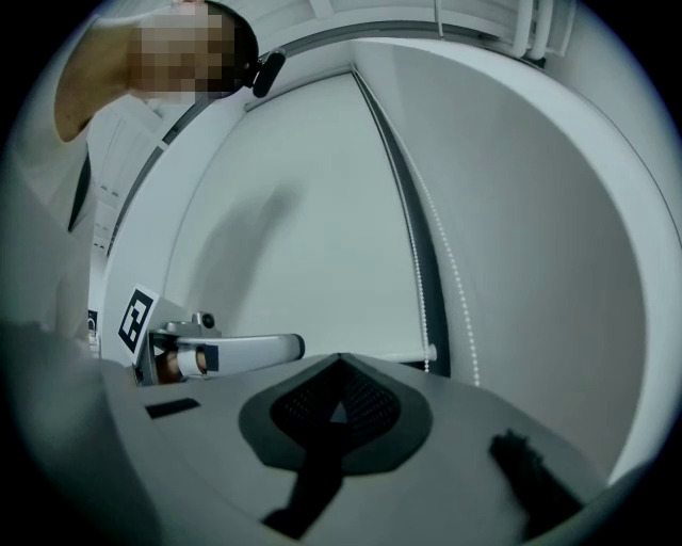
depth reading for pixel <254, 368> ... 10.1 cm
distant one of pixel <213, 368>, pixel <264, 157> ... pixel <264, 157>
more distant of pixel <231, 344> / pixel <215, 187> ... pixel <215, 187>
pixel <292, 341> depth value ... 12.1 cm
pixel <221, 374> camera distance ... 9.1 cm
